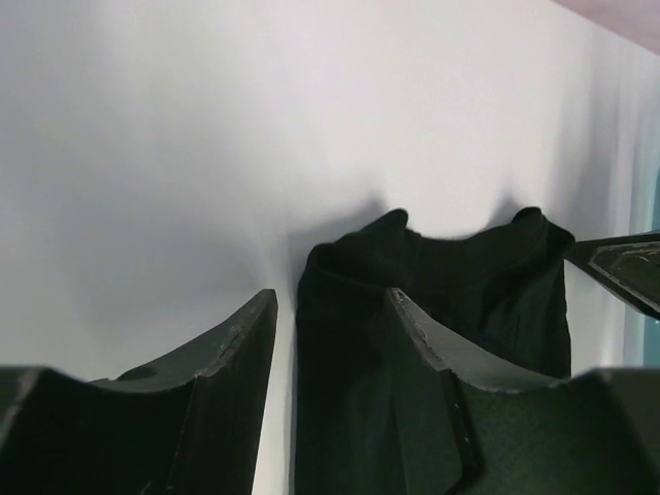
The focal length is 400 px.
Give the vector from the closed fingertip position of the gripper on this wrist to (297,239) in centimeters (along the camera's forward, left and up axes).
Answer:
(1.0, 1.2, 2.0)

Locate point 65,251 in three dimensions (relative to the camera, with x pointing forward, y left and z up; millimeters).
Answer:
(110, 73, -1)

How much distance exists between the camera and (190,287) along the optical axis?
13.2 centimetres

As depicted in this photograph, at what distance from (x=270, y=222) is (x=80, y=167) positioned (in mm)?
63

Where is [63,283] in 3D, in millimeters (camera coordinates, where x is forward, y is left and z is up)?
(110, 74, -10)

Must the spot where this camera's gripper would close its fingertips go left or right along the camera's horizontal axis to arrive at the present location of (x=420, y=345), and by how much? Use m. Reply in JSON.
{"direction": "right", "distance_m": 0.022}

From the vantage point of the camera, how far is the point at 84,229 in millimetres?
112

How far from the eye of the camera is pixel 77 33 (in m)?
0.11

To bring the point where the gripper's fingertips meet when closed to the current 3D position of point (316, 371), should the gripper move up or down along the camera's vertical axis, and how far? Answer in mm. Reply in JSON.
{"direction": "down", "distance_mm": 36}

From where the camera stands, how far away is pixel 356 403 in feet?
0.57

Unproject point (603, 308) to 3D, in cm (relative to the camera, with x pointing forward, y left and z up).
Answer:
(37.5, -25.9, -6.0)

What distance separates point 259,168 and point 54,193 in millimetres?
63

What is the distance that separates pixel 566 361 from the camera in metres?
0.29

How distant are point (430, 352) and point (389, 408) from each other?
109mm

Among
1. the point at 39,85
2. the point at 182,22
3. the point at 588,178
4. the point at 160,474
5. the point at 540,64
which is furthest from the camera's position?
the point at 588,178

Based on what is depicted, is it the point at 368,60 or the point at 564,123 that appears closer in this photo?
the point at 368,60

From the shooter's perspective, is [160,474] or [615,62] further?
[615,62]

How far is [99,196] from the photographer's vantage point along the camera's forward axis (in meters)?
0.11

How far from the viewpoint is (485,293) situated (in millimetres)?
242

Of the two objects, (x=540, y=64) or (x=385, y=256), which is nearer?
(x=385, y=256)

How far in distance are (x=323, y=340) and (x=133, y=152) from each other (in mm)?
102

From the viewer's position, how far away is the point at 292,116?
0.15m

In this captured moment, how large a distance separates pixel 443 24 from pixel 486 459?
0.21 meters

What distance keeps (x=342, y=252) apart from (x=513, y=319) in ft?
0.48

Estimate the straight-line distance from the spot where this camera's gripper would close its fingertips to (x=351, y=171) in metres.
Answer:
0.06

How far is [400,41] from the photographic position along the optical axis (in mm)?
186

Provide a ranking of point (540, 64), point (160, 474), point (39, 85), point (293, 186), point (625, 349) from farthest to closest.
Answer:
point (625, 349) → point (540, 64) → point (293, 186) → point (39, 85) → point (160, 474)
